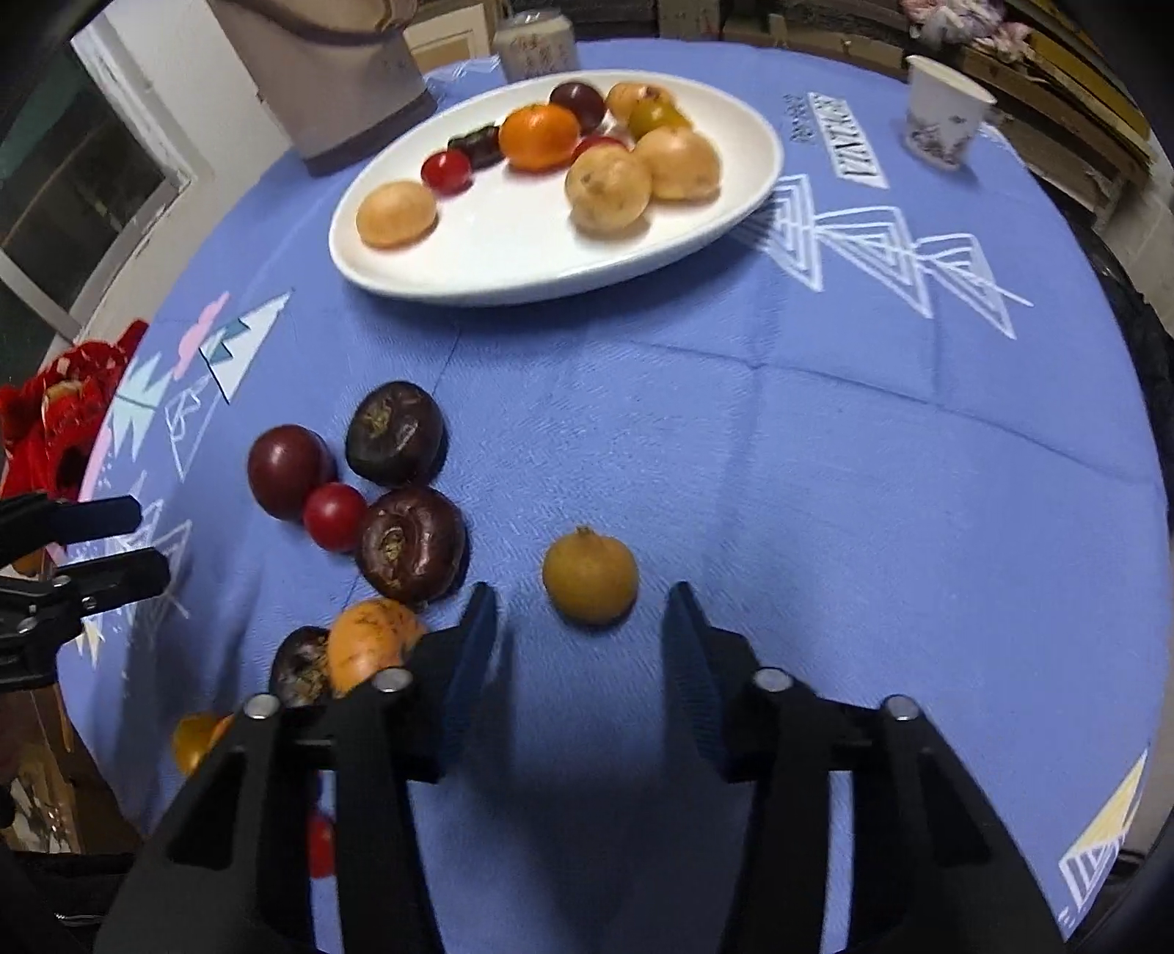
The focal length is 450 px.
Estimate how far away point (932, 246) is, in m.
0.169
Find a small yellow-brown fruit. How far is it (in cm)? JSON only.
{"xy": [590, 579], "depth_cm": 12.5}
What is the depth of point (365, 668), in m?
0.112
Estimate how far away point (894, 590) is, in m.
0.123
